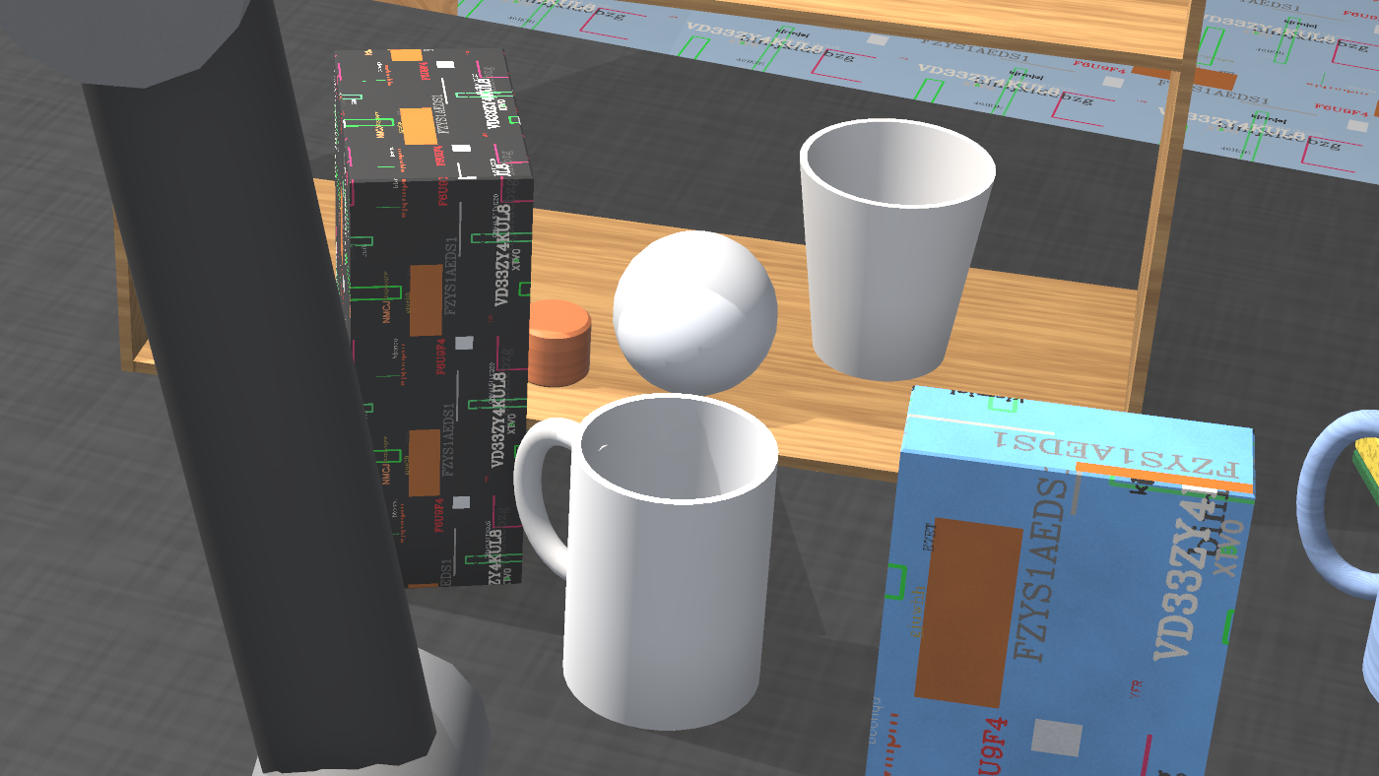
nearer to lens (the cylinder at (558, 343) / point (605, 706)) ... point (605, 706)
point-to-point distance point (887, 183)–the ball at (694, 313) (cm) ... 12.8
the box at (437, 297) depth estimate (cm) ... 102.9
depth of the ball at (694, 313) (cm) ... 116.6
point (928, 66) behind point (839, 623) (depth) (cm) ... 249.3
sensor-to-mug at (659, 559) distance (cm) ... 99.2
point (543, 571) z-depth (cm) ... 110.6
